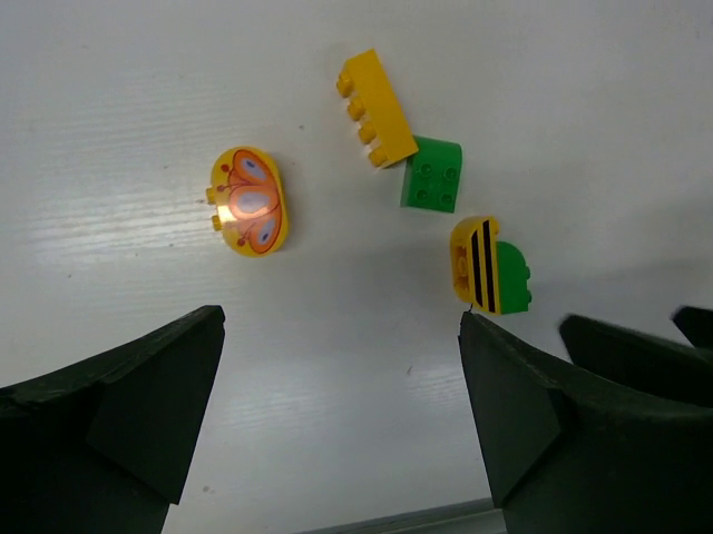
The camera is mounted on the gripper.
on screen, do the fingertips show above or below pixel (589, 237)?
Below

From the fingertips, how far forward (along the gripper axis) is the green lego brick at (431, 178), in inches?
5.3 inches

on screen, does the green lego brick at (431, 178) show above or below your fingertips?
Above

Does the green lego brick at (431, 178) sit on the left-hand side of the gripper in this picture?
No

